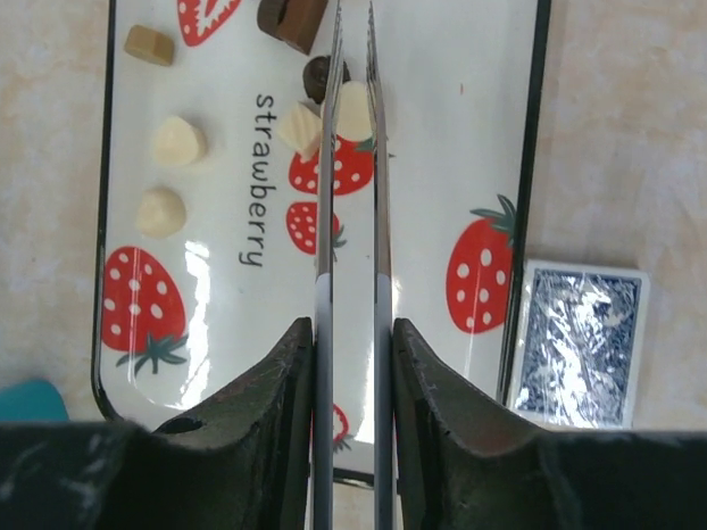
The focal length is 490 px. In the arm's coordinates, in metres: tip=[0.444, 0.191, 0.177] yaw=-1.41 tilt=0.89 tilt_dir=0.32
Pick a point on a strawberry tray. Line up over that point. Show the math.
Strawberry tray: at (207, 288)
Going straight down, the gripper lands at: (409, 296)
Gap right in the picture ≈ -0.133 m
Gap up in the picture ≈ 0.003 m
Picture right, in the arm's axes = (cos(yaw), sin(yaw)) = (cos(-1.41), sin(-1.41)) = (0.160, -0.987)
Picture up, in the arm's axes = (-sin(yaw), cos(yaw)) = (0.987, 0.160)
Move = gap right × picture right + gap up × picture up = -0.133 × (0.160, -0.987) + 0.003 × (0.987, 0.160) = (-0.018, 0.132) m
Target = tip + move = (0.444, 0.191) + (-0.018, 0.132) = (0.426, 0.323) m
Length of the move = √((-0.018)² + 0.132²) = 0.133 m
Lined up before the move (within 0.02 m)? 0.133 ≥ 0.02, so no
